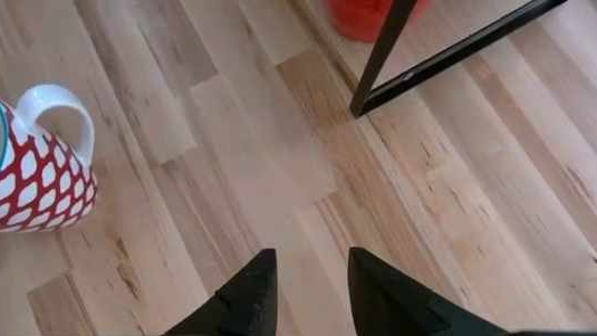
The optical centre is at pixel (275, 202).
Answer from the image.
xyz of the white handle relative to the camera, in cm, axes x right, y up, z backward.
-13.9, 6.2, -21.2
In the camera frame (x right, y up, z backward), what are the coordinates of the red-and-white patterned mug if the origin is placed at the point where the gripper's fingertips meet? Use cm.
-16.2, 2.9, -8.9
